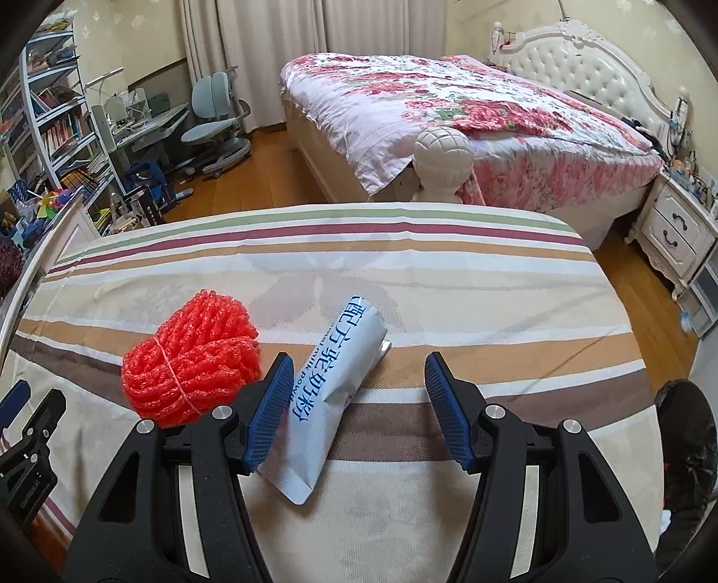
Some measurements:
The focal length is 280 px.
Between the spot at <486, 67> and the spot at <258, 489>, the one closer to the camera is the spot at <258, 489>.
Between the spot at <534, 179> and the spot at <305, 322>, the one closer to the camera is the spot at <305, 322>.
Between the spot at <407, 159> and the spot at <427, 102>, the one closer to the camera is the spot at <407, 159>.
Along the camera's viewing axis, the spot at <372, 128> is 0.42m out.
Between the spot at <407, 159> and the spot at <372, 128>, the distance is 0.09m.
